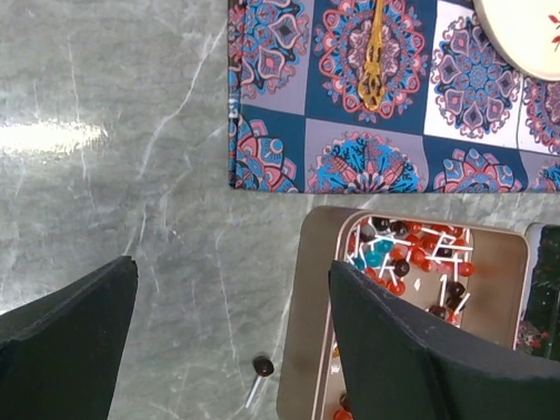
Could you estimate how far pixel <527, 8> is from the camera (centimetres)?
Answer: Somewhere near 41.7 cm.
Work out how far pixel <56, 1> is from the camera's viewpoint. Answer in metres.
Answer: 0.256 m from the camera.
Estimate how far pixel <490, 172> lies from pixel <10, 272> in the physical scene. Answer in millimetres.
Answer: I get 393 mm.
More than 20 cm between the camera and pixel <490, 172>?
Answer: Yes.
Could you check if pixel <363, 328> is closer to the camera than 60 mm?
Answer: No.
